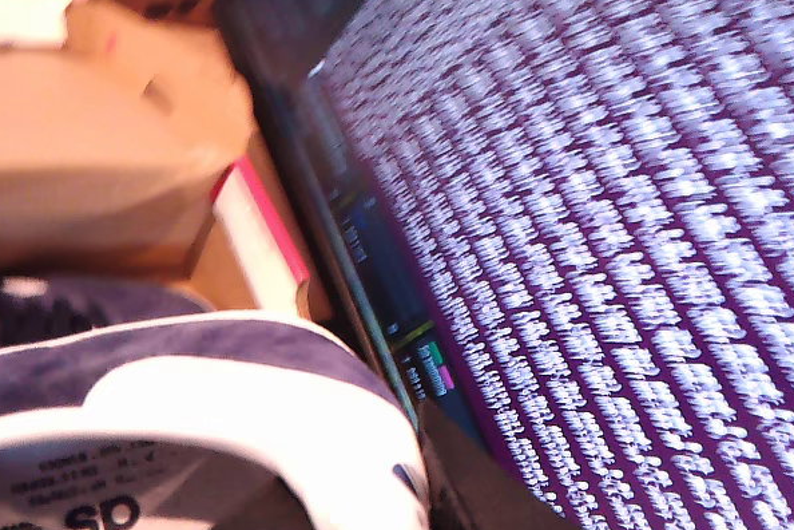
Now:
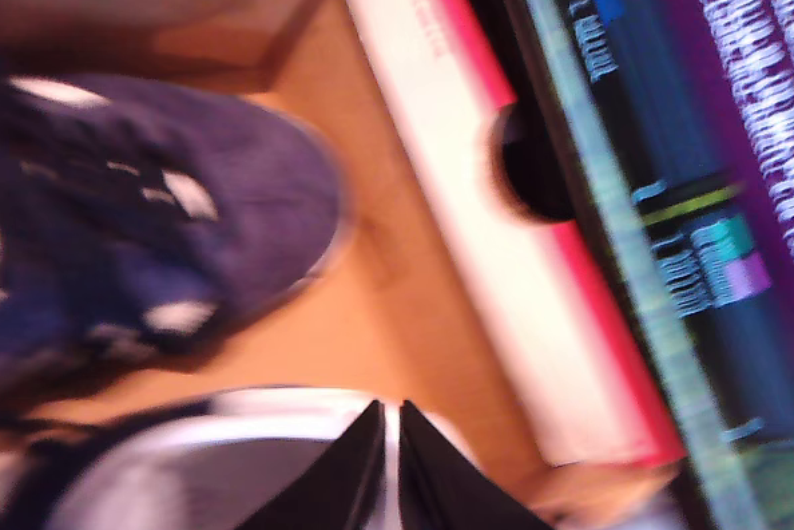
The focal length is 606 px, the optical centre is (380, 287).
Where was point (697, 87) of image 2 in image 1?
[405, 264]
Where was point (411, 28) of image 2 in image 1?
[253, 239]
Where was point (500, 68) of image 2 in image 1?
[308, 259]
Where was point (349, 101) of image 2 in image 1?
[228, 285]
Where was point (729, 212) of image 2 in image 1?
[430, 337]
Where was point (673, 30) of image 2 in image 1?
[390, 232]
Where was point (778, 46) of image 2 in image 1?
[434, 238]
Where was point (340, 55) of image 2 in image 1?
[221, 257]
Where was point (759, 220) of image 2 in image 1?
[444, 340]
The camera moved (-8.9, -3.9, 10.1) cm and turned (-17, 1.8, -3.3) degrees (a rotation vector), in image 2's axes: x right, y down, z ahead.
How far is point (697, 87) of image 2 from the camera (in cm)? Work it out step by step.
Match in image 1: (405, 264)
Lens distortion: small
With the camera's turn undone = (405, 264) rotated by (17, -1.8, 3.3) degrees = (393, 78)
Parallax in x = 393 - 697 = -304 px
Pixels from centre = 393 - 380 = 13 px
Depth = (focal length · move right - pixels from centre · move ahead) / parallax = (606 · (-8.9) - 13 · 10.1) / (-304) = (-5393.4 - 131.3) / (-304) = -5524.7 / (-304) = 18.2 cm
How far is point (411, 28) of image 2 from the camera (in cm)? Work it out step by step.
Match in image 1: (253, 239)
Lens distortion: small
With the camera's turn undone = (253, 239) rotated by (17, -1.8, 3.3) degrees = (231, 38)
Parallax in x = 231 - 411 = -180 px
Pixels from centre = 231 - 380 = -149 px
Depth = (focal length · move right - pixels from centre · move ahead) / parallax = (606 · (-8.9) - (-149) · 10.1) / (-180) = (-5393.4 - (-1504.9)) / (-180) = -3888.5 / (-180) = 21.6 cm
